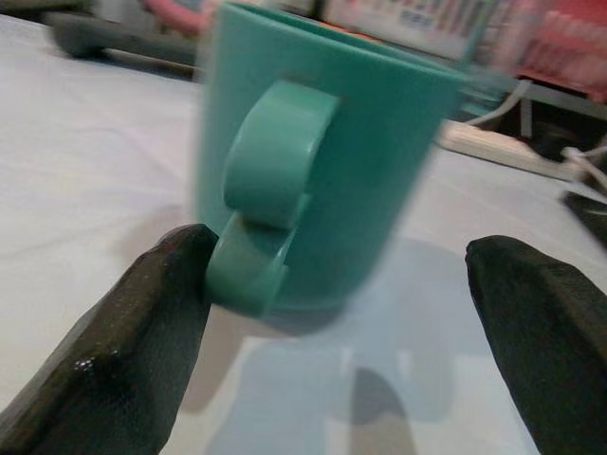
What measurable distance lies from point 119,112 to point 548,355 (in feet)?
0.981

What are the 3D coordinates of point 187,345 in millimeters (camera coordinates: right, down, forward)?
(-23, 25, 77)

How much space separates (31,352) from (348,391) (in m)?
0.093

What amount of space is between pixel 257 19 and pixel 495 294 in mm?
84

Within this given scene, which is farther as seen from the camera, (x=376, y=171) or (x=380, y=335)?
(x=380, y=335)

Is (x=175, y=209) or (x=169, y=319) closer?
(x=169, y=319)

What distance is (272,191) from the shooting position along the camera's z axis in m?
0.073

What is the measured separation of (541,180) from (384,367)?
40.6cm

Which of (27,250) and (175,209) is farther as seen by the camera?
(175,209)

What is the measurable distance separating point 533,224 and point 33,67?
1.420 ft

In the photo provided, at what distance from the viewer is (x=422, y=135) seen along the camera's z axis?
107mm

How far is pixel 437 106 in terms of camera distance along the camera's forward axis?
103mm

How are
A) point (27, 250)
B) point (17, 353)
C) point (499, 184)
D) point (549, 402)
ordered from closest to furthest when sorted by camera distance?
1. point (549, 402)
2. point (17, 353)
3. point (27, 250)
4. point (499, 184)

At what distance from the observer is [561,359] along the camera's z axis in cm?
6.5

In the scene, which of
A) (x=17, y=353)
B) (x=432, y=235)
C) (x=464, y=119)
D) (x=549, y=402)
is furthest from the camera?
(x=464, y=119)

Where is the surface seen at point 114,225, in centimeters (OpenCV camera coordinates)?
(-8.1, 0.2, 16.6)

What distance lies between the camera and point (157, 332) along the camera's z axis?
0.065m

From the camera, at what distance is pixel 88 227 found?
160 mm

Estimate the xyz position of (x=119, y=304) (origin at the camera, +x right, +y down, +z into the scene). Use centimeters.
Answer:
(-3.0, 1.4, 6.3)

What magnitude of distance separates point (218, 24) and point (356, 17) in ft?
1.542

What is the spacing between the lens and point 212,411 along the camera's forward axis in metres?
0.106

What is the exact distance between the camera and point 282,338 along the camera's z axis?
5.32 inches

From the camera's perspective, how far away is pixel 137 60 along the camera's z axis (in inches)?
16.86
